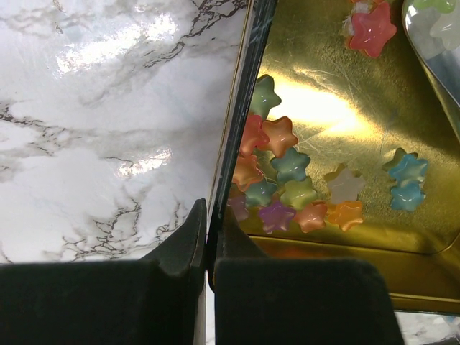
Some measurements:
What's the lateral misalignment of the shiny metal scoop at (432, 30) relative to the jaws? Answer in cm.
right: 10
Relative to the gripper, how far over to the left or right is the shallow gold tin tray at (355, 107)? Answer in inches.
right: 3
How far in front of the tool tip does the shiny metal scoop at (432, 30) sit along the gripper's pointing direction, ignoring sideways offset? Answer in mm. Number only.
49
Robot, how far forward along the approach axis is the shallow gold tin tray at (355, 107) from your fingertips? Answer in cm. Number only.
4
